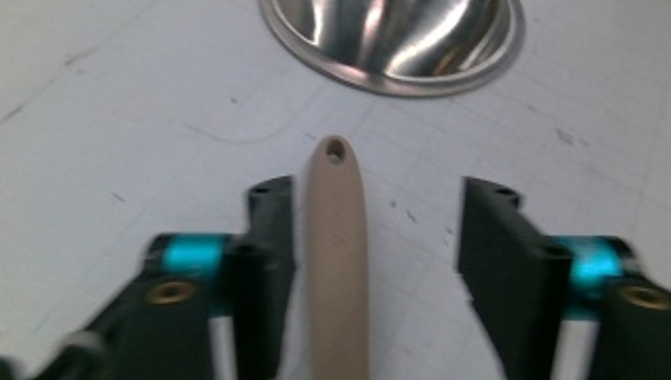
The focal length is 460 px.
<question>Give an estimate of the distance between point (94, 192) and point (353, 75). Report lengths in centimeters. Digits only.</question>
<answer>12.5</answer>
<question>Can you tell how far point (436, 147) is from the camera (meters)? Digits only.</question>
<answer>0.209</answer>
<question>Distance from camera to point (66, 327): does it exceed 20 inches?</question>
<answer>no</answer>
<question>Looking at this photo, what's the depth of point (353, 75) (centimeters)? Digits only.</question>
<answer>22.2</answer>
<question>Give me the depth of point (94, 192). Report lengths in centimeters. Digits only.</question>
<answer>17.9</answer>
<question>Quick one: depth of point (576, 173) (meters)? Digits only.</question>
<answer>0.209</answer>
